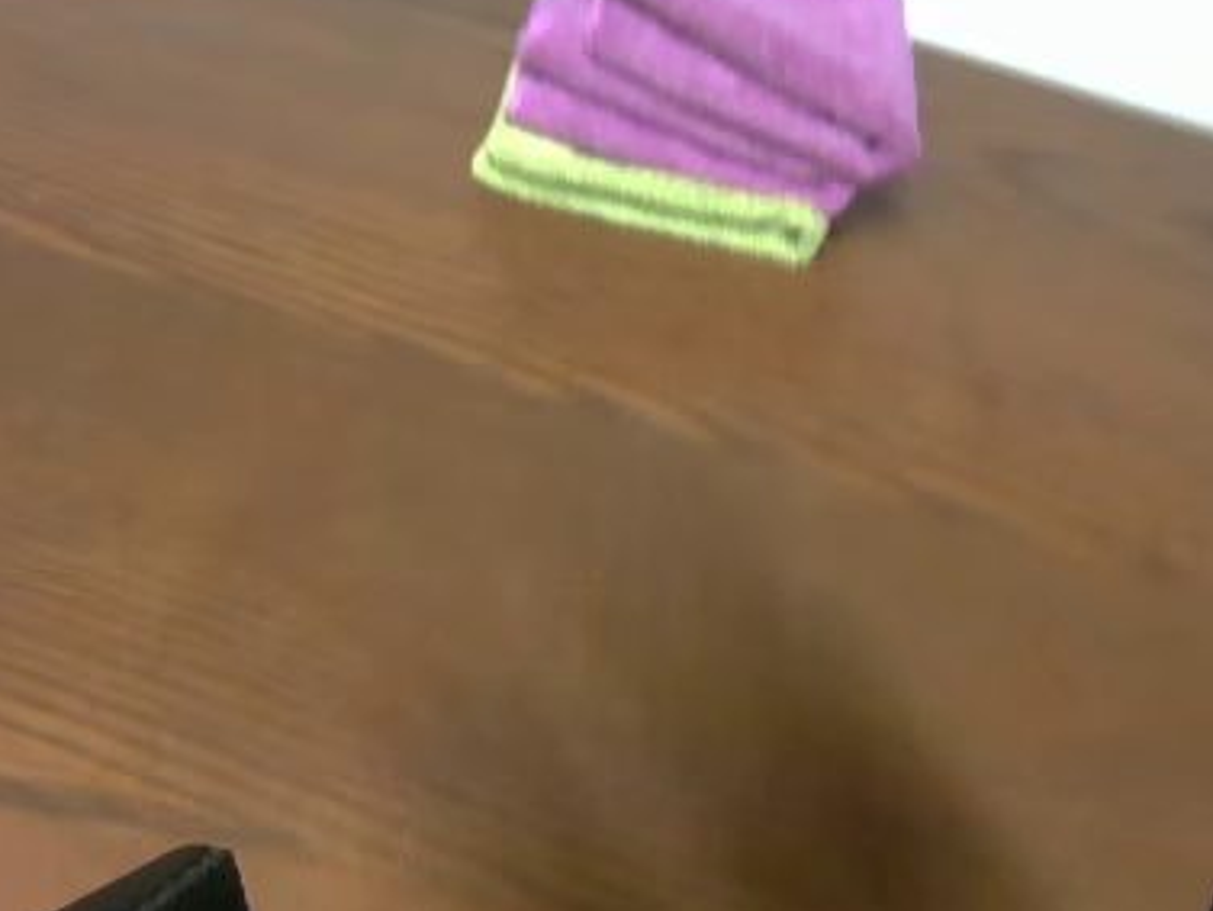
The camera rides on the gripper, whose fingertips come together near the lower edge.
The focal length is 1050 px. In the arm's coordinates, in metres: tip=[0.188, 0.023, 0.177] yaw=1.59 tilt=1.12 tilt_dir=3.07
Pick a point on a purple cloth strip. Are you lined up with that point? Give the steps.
Purple cloth strip: at (796, 17)
Where the gripper would land, going straight down: below the picture
Error right in the picture ≈ 0.050 m
Error up in the picture ≈ 0.388 m
Picture right, in the arm's axes = (cos(yaw), sin(yaw)) = (cos(1.59), sin(1.59)) = (-0.019, 1.000)
Picture up, in the arm's axes = (-sin(yaw), cos(yaw)) = (-1.000, -0.019)
Move = error right · picture right + error up · picture up = 0.050 · (-0.019, 1.000) + 0.388 · (-1.000, -0.019) = (-0.389, 0.043) m
Target = tip + move = (0.188, 0.023) + (-0.389, 0.043) = (-0.201, 0.066) m
Length of the move = √((-0.389)² + 0.043²) = 0.391 m
Lined up (within 0.02 m)? 0.391 ≥ 0.02, so no
